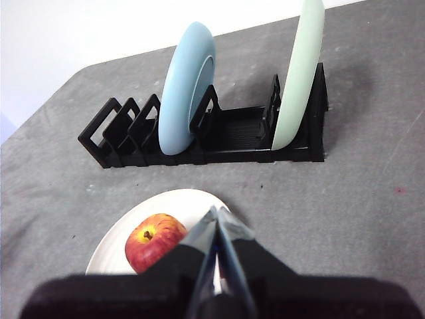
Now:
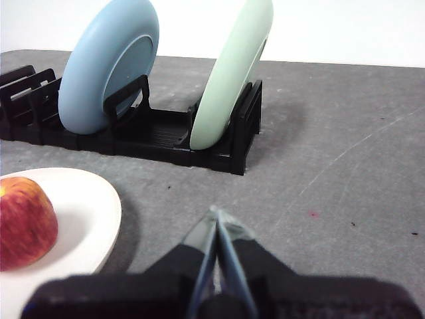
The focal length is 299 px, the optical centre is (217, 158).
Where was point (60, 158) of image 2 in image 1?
[166, 175]
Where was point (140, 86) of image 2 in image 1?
[209, 96]
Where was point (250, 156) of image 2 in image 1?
[326, 138]
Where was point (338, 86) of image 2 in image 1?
[401, 26]
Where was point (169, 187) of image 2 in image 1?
[262, 186]
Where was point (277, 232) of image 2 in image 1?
[369, 214]
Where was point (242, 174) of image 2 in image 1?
[322, 160]
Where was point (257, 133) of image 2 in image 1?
[327, 110]
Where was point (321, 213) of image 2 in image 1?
[408, 188]
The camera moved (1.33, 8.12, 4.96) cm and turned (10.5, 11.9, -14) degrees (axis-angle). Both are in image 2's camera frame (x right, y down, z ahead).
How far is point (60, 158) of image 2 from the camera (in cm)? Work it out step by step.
Same point in image 1: (166, 175)
Lens distortion: small
Without the rotation = (166, 175) rotated by (-10.5, -11.9, 14) degrees = (87, 211)
Shift in y = 211 - 158 = 53 px
Pixels from centre = 211 - 158 = 53 px
Depth = (focal length · move down - pixels from centre · move ahead) / shift = (299 · 8.12 - 53 · 4.96) / 53 = (2427.88 - 262.88) / 53 = 2165 / 53 = 40.8 cm
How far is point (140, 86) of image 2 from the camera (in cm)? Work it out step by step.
Same point in image 1: (209, 96)
Lens distortion: small
Without the rotation = (209, 96) rotated by (-10.5, -11.9, 14) degrees = (156, 143)
Shift in y = 143 - 86 = 57 px
Pixels from centre = 143 - 158 = -15 px
Depth = (focal length · move down - pixels from centre · move ahead) / shift = (299 · 8.12 - (-15) · 4.96) / 57 = (2427.88 - (-74.4)) / 57 = 2502.28 / 57 = 43.9 cm
